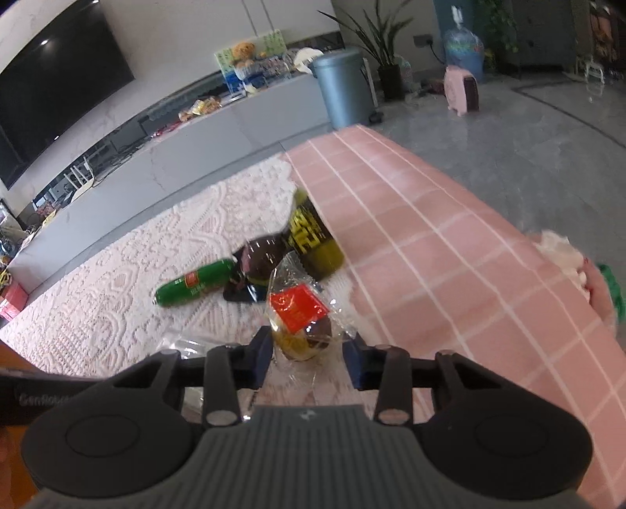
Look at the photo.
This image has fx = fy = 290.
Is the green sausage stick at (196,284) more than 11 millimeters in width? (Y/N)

Y

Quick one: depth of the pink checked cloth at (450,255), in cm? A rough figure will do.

about 19 centimeters

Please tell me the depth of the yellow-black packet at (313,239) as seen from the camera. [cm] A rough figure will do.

about 21 centimeters

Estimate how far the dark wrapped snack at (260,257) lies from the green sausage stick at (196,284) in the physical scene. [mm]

about 65 millimeters

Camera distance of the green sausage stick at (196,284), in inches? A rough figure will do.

about 9 inches

